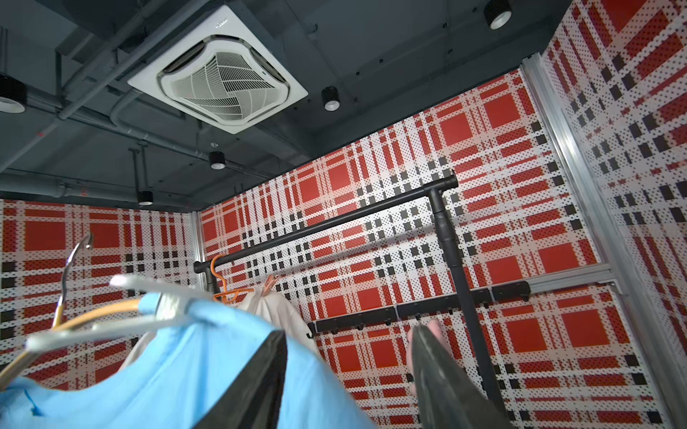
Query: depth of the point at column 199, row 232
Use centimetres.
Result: Roughly 97.3 centimetres
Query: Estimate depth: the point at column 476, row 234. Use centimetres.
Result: Roughly 62.4 centimetres
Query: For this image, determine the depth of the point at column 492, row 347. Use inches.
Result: Roughly 23.7 inches
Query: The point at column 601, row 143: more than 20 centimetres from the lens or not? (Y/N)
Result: Y
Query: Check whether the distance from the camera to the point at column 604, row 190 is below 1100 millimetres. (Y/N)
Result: Y
